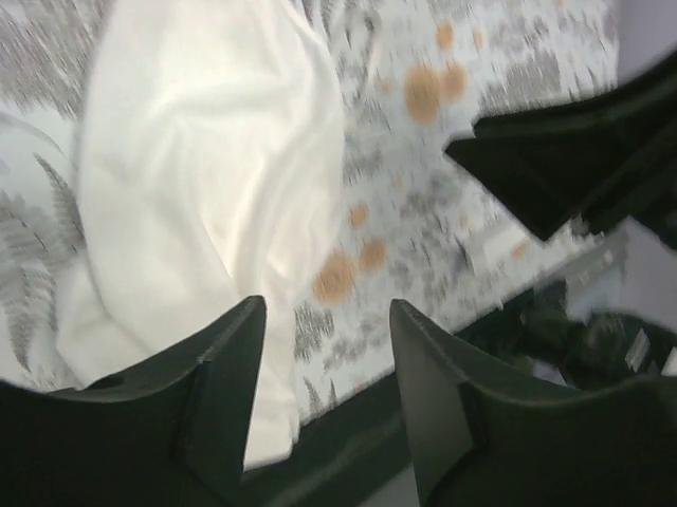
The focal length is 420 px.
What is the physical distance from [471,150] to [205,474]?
21.9 cm

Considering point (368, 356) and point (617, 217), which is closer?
point (617, 217)

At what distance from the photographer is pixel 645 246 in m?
0.63

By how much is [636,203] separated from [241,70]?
23.2 cm

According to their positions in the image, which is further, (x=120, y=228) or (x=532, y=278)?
(x=532, y=278)

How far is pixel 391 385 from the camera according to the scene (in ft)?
1.28

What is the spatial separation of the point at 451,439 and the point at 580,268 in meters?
0.61

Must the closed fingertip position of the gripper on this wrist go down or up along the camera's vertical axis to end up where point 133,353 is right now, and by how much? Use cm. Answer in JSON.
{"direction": "down", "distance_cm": 3.9}

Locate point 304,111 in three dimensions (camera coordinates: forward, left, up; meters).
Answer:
(0.284, 0.018, 0.100)

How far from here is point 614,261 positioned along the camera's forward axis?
2.123ft

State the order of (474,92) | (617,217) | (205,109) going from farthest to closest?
(474,92) → (205,109) → (617,217)

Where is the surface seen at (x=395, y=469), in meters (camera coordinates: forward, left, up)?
(0.418, -0.066, -0.216)

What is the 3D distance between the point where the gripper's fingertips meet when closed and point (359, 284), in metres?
0.20

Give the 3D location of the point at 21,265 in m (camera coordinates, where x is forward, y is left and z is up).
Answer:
(0.207, 0.156, -0.004)

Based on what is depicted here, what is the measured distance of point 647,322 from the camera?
39.9 centimetres

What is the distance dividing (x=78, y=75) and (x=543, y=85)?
44.3 cm

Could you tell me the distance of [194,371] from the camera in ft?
0.26

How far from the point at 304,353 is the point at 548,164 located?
0.696 feet

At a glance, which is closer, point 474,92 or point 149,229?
point 149,229

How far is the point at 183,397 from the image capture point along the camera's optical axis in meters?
0.07

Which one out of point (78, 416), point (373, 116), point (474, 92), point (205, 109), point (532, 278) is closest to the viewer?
point (78, 416)

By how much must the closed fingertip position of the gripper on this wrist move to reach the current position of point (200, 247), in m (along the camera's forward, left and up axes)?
(0.111, 0.080, 0.024)

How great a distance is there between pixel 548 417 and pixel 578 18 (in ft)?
1.88

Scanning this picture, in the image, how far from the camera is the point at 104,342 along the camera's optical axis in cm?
23.7

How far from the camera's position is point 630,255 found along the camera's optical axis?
65.5cm

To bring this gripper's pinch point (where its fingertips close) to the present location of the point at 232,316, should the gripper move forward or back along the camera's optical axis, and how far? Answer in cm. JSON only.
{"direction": "back", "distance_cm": 3.2}

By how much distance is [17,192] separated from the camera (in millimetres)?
201
